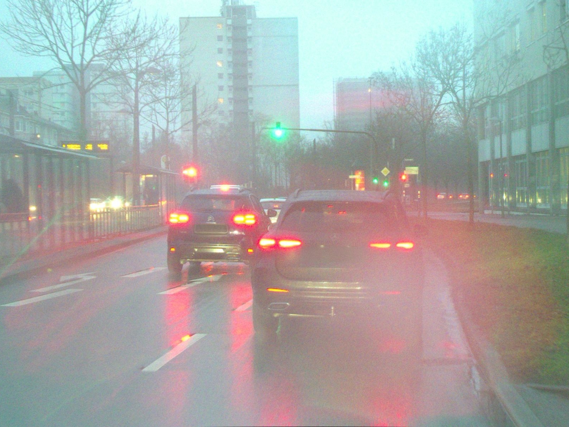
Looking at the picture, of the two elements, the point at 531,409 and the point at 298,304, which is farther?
the point at 298,304

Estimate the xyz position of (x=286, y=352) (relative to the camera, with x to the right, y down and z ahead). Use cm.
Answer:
(2, 139, 1225)

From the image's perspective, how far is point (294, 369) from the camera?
12140mm

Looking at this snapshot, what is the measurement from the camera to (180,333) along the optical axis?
40.2ft

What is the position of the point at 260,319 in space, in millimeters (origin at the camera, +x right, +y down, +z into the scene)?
(-242, 1062, 12285)

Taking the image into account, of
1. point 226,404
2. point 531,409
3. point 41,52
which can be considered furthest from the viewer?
point 41,52

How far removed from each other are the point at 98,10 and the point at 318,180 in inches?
1008

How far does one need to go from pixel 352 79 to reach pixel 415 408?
11.0 feet

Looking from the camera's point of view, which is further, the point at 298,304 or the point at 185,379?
the point at 298,304

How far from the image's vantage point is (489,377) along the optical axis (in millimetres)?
10430

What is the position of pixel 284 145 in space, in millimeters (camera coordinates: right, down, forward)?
(0, -686, 12333)

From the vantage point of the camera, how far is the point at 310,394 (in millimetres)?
12149

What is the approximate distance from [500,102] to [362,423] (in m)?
3.68

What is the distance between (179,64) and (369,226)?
27425 mm

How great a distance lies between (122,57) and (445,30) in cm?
2746

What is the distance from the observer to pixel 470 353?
1027 centimetres

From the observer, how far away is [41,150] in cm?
3016

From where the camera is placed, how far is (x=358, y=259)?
12286 mm

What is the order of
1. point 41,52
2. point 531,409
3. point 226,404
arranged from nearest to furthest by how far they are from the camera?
point 531,409, point 226,404, point 41,52

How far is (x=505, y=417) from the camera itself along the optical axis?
32.9 ft

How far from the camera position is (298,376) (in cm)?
1227

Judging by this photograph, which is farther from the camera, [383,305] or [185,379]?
[383,305]

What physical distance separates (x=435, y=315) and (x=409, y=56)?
121 inches
